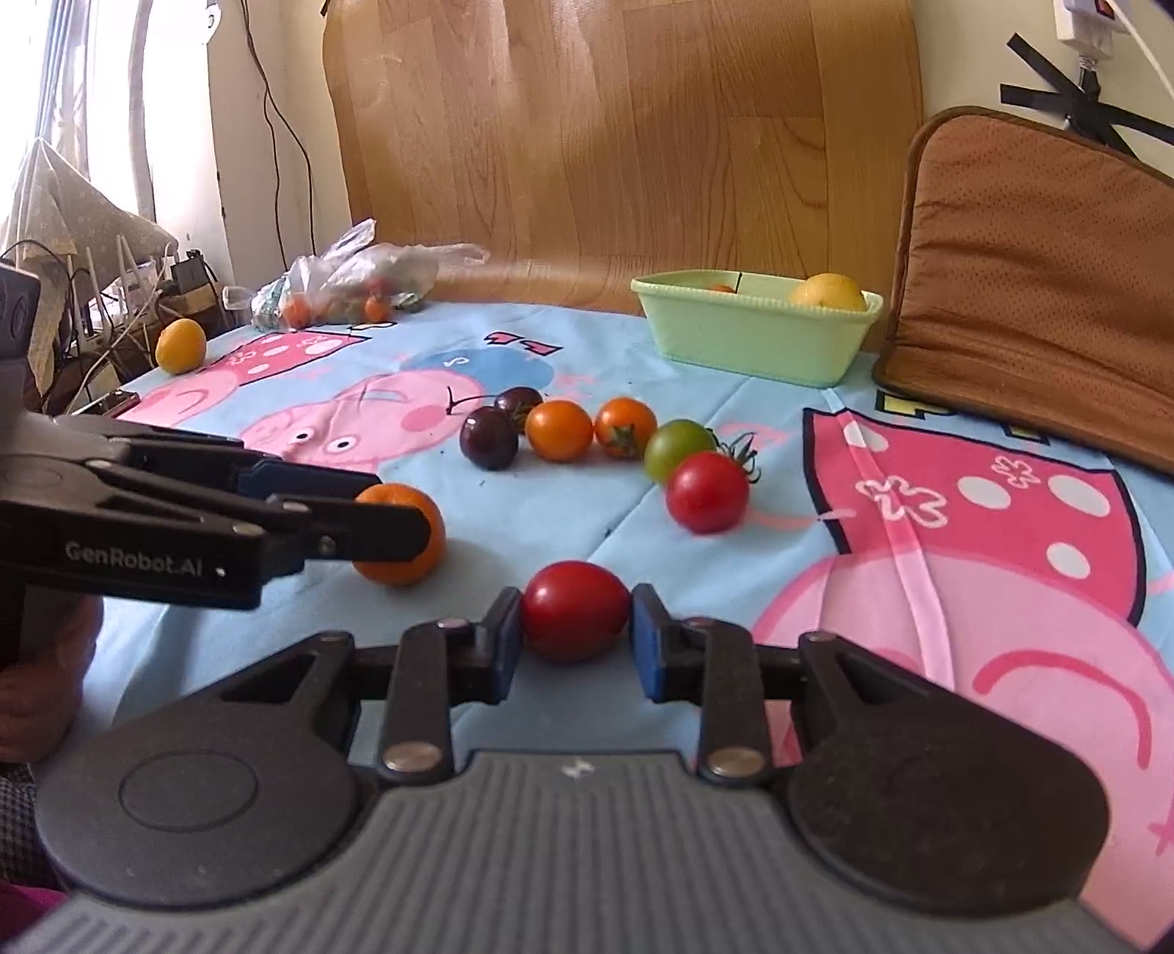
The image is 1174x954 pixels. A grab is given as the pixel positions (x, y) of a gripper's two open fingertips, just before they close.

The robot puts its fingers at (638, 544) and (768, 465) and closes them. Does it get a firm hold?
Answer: Yes

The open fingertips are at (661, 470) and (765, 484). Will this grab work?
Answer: No

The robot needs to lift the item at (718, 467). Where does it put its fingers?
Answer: [[646, 520], [773, 489]]

